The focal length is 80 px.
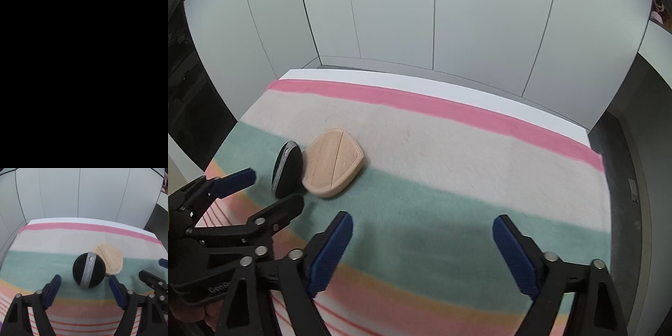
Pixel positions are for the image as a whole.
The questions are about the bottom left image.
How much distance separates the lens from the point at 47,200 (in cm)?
73.7

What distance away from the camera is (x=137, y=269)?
0.469 feet

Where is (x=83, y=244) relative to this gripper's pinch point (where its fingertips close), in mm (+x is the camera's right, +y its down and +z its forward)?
(-1, -56, 44)

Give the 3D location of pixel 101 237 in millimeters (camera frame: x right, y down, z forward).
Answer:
(45, -37, 192)

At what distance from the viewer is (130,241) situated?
194 millimetres

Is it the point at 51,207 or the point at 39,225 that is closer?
the point at 39,225

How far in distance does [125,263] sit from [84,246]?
0.10 metres

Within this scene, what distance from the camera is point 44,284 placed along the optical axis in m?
0.11

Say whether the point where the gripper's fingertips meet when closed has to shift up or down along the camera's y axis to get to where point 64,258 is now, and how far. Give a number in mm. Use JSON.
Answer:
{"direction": "up", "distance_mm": 28}

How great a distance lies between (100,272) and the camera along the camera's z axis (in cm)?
11.2

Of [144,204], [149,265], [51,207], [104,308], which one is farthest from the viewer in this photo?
[51,207]

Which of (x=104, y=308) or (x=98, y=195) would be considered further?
(x=98, y=195)

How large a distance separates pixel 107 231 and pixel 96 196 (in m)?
0.70

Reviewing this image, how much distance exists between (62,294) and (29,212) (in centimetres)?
126.8

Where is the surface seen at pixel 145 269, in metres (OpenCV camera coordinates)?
(0.145, 0.040, 0.143)

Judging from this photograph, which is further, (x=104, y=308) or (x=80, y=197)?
(x=80, y=197)

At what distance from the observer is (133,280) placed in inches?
5.01

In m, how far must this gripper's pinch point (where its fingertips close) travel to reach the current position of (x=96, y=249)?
0.05

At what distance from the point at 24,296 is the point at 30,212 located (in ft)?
4.12

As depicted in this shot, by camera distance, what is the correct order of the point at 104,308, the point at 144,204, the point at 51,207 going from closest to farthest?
the point at 104,308, the point at 144,204, the point at 51,207

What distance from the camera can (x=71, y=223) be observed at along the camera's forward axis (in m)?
0.22

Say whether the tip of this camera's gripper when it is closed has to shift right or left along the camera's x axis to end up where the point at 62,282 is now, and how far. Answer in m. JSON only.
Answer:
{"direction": "left", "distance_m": 0.036}

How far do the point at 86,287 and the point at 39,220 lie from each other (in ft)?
0.86

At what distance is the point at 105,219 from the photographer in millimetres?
882

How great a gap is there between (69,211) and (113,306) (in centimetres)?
98.5

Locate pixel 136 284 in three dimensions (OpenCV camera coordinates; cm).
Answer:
(10.5, 6.4, 12.2)

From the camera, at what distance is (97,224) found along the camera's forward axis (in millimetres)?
224
